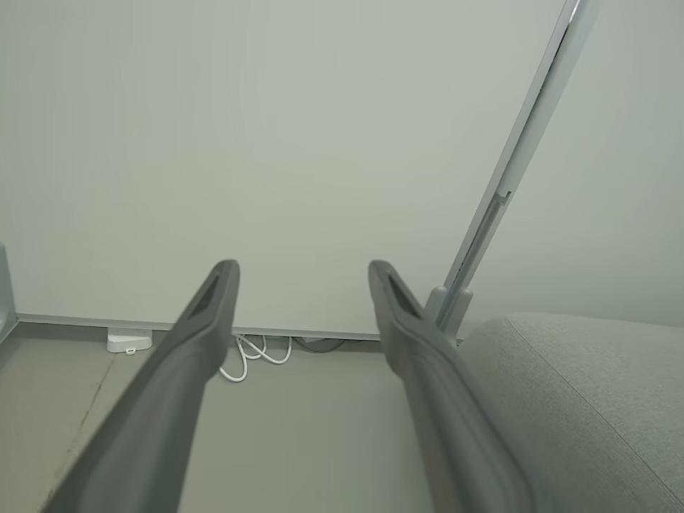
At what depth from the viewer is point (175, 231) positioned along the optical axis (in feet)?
2.193

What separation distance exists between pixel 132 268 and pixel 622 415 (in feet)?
2.705

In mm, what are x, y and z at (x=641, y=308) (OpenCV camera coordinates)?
(939, 162, 1131)

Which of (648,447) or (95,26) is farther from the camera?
(95,26)

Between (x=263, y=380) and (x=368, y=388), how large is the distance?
0.841 feet

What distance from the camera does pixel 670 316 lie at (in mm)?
1186

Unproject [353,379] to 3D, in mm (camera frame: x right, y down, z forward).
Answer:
(27, 306, 880)

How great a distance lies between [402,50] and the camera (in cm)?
61.7

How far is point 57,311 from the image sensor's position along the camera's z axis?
68.4 cm

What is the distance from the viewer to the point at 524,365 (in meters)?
0.553

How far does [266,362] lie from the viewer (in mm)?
851

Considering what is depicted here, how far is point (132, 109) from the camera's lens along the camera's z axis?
551 mm

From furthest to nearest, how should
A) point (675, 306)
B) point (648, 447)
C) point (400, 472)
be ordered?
point (675, 306) → point (400, 472) → point (648, 447)

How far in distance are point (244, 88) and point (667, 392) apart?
77.3cm

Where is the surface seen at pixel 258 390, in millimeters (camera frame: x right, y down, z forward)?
(-185, 298, 767)

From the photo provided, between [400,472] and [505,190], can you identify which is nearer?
[400,472]

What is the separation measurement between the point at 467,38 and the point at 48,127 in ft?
2.465

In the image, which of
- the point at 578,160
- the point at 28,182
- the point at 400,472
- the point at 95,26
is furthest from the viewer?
the point at 578,160

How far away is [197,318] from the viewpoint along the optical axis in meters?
0.083

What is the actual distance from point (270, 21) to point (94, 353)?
75.9cm

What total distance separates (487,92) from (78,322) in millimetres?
974

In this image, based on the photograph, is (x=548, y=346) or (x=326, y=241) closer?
(x=548, y=346)

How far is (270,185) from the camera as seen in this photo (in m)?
0.673
